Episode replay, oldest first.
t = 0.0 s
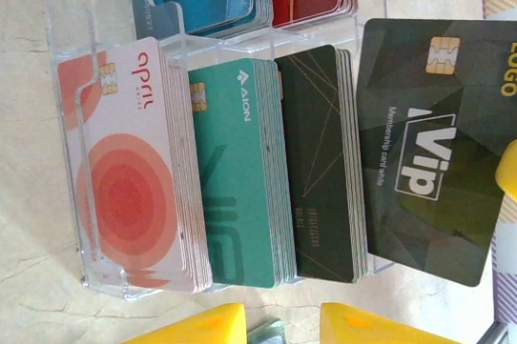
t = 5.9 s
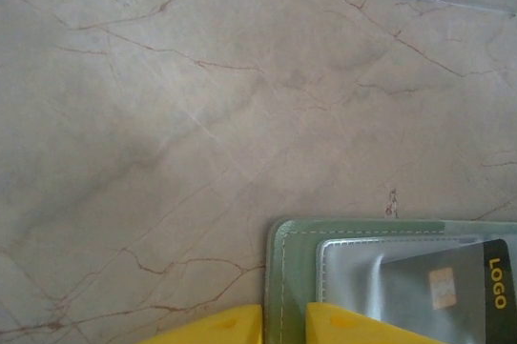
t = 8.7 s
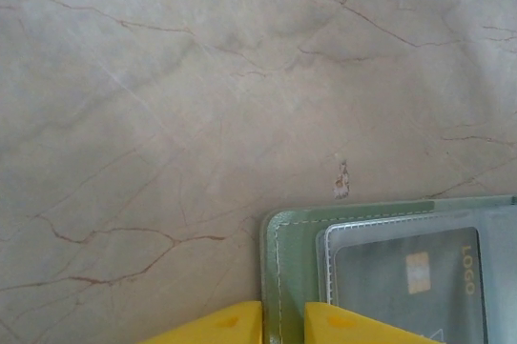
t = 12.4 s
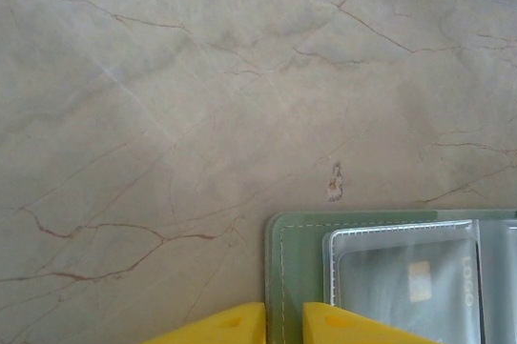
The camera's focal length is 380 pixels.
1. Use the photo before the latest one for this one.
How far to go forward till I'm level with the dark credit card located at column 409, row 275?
0.8 inches
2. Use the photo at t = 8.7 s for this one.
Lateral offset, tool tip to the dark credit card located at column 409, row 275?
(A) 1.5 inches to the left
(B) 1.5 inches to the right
B
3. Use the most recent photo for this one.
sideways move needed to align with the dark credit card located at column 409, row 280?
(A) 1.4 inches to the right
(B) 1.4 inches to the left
A
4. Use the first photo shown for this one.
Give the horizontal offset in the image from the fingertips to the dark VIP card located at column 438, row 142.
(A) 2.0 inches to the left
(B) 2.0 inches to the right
B
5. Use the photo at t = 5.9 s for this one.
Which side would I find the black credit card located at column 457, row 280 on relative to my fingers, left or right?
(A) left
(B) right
B
